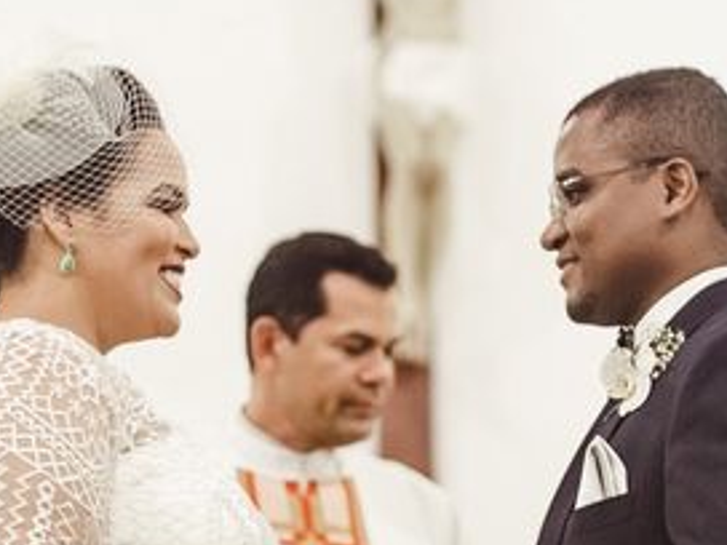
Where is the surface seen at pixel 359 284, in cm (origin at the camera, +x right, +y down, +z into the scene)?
(-1, 2, 531)

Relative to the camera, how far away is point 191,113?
739cm

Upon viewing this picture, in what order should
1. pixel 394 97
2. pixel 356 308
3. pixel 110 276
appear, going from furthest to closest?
pixel 394 97 → pixel 356 308 → pixel 110 276

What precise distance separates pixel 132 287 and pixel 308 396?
190cm

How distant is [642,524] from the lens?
332cm

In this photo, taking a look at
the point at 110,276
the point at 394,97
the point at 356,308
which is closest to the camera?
the point at 110,276

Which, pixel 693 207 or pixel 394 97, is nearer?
pixel 693 207

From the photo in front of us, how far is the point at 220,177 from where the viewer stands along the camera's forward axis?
7.36 m

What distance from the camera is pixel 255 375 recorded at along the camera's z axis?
213 inches

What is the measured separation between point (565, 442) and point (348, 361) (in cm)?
202

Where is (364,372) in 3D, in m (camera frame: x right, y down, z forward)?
(0.00, 0.19, 5.26)

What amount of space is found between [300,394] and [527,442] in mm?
1956

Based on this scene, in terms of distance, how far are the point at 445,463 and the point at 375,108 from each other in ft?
3.13

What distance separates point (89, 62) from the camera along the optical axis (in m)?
3.57

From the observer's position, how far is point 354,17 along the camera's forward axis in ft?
24.7

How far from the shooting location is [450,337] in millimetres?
7299

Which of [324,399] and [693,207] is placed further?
[324,399]

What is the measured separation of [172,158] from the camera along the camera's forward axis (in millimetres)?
3533

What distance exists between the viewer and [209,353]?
7.19 m

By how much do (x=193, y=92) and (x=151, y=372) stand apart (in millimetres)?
798

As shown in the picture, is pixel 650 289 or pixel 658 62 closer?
pixel 650 289

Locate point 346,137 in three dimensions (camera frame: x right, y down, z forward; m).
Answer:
(-0.05, -0.36, 7.41)

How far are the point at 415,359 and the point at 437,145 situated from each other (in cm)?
56
